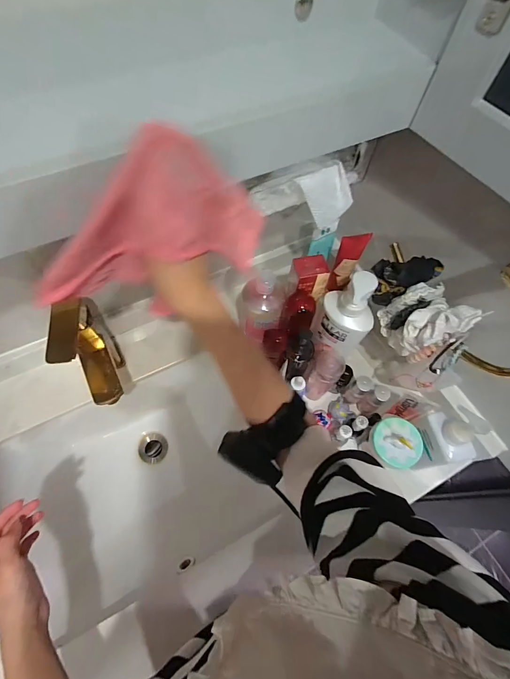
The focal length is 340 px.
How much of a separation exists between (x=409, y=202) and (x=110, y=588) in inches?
29.85

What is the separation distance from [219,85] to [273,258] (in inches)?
14.35

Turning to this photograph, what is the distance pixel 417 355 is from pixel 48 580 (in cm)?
63.6

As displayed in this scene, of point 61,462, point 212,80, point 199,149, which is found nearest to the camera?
point 199,149

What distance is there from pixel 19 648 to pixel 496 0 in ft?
2.336

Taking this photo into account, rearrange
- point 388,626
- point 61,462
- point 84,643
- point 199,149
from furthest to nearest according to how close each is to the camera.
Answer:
point 61,462 → point 84,643 → point 199,149 → point 388,626

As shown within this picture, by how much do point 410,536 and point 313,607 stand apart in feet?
0.245

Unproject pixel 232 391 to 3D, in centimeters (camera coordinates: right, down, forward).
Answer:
(-2.4, 5.5, 36.4)

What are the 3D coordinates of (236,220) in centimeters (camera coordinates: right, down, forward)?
(-1.8, -11.7, 32.8)

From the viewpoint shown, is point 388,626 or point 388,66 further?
point 388,66

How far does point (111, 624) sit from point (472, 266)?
0.689 metres

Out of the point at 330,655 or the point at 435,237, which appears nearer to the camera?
the point at 330,655

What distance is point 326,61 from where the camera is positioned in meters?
0.355

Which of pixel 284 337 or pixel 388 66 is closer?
pixel 388 66

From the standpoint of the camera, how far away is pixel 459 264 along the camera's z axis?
0.494 metres

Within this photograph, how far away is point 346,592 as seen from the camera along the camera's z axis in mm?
198

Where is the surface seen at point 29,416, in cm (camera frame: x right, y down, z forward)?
(-38.8, 13.1, 57.5)

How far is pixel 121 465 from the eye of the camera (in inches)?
26.61

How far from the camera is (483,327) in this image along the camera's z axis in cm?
49.0

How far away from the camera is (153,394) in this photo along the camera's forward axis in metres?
0.712

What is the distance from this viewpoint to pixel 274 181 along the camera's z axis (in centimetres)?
39.7

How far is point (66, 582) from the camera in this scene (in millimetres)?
522

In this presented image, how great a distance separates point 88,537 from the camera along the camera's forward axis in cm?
58.1
